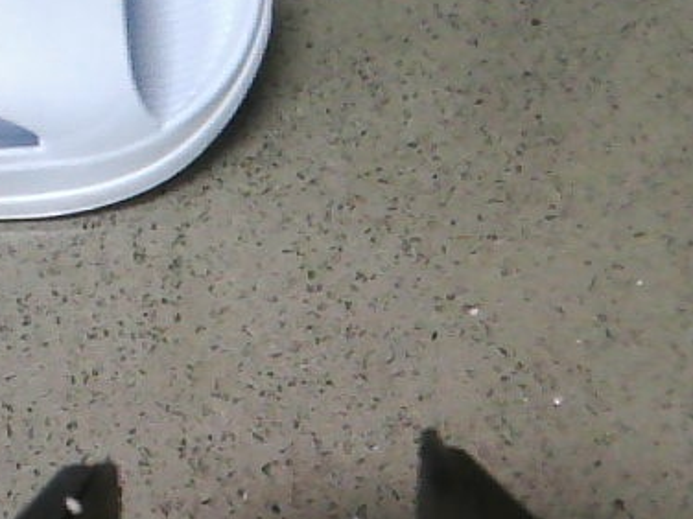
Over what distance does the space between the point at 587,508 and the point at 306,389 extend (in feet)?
0.271

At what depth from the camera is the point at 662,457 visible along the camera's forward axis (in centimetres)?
26.7

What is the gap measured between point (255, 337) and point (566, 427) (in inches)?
3.64

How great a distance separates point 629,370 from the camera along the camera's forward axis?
10.96 inches

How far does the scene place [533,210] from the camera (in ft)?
0.984

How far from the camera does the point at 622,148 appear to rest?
316 mm

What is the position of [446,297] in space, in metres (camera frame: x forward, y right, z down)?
(0.281, 0.030, 0.012)

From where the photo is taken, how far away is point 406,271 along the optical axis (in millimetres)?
283

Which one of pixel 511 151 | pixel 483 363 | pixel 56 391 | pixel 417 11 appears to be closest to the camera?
pixel 56 391

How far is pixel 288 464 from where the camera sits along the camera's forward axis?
0.820 feet

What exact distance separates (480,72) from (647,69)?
5.9cm

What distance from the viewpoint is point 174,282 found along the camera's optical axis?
27.0 cm

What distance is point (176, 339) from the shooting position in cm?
26.2

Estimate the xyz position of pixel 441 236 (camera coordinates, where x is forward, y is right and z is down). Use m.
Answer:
(0.291, 0.030, -0.007)

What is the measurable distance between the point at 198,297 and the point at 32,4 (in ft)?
0.316

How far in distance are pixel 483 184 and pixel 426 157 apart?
0.020 metres

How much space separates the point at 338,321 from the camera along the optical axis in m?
0.272

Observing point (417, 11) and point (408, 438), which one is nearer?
point (408, 438)

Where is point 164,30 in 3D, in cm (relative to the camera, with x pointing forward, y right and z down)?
(28.6, -5.8, -7.3)

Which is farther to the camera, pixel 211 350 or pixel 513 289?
pixel 513 289

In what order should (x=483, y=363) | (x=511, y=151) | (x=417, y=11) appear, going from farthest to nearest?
(x=417, y=11) → (x=511, y=151) → (x=483, y=363)

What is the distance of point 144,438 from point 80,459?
0.018 metres
